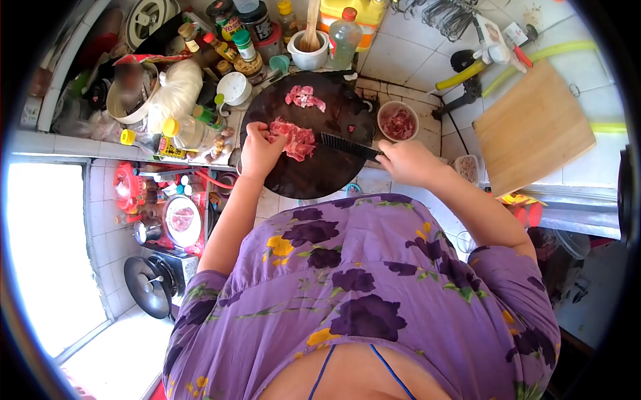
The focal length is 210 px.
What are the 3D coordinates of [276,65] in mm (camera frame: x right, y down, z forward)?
(-124, -362, 475)

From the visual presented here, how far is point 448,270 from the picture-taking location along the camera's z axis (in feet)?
0.592

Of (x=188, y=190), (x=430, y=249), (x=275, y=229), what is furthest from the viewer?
(x=188, y=190)

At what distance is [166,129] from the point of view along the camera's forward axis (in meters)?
0.338

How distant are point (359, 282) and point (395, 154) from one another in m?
0.236

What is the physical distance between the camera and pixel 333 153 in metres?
0.465

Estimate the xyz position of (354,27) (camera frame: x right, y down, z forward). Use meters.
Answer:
(0.073, -0.371, 0.332)

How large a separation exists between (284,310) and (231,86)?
0.471m

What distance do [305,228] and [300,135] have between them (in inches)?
10.44

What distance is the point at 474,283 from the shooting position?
15.8 centimetres

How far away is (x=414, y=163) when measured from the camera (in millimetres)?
314

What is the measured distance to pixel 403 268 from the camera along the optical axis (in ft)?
0.623

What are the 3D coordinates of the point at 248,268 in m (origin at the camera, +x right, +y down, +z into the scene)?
(-0.085, 0.084, 0.220)

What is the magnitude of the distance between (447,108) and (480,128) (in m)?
0.324

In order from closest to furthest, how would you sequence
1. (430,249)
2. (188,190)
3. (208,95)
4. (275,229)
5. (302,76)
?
(430,249)
(275,229)
(208,95)
(302,76)
(188,190)

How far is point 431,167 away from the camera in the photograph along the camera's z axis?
0.296 metres

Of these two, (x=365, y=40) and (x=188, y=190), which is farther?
(x=188, y=190)

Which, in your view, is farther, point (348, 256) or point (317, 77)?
point (317, 77)

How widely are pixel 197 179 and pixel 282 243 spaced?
760mm

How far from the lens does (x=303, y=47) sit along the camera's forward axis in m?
0.434

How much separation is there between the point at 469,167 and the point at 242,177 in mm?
627

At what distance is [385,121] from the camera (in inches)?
29.12

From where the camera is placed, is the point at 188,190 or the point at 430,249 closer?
the point at 430,249
